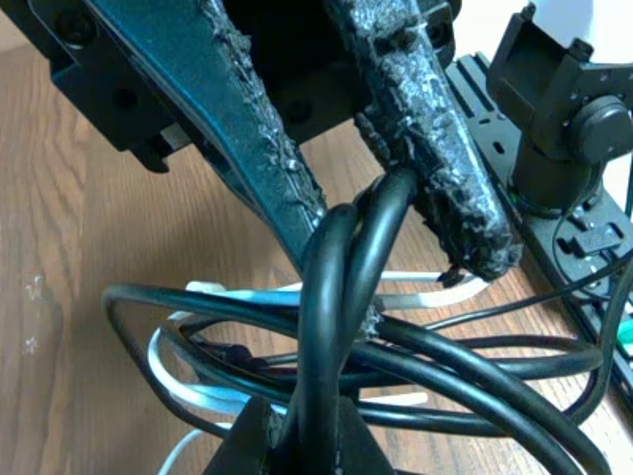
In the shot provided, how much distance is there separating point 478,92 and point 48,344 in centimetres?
46.5

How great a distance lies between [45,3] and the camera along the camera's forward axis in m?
0.107

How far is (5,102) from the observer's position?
692 millimetres

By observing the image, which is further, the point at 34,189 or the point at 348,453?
the point at 34,189

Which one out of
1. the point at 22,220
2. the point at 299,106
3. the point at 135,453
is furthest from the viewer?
the point at 22,220

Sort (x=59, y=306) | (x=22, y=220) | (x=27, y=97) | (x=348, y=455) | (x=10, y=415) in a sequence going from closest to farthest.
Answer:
(x=348, y=455) < (x=10, y=415) < (x=59, y=306) < (x=22, y=220) < (x=27, y=97)

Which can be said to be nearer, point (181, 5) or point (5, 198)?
point (181, 5)

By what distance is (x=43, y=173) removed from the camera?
58.3 cm

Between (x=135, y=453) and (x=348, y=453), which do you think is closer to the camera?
(x=348, y=453)

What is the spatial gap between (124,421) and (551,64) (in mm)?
383

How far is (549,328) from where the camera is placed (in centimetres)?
37.6

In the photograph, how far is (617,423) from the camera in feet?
1.085

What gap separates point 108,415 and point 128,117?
325 mm

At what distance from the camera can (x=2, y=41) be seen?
2.524 ft

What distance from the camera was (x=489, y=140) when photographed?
0.460 meters

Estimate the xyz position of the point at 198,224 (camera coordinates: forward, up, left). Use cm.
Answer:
(49.5, 1.3, 11.4)

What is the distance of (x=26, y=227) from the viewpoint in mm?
535

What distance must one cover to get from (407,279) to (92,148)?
1.326 ft

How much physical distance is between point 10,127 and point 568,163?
648 millimetres

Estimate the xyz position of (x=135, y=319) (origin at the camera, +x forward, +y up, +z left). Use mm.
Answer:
(438, -70, 156)

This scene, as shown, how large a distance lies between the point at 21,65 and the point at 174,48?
809mm

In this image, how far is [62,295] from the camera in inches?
18.50

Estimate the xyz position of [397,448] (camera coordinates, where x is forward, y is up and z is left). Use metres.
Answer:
(0.344, -0.142, -0.055)
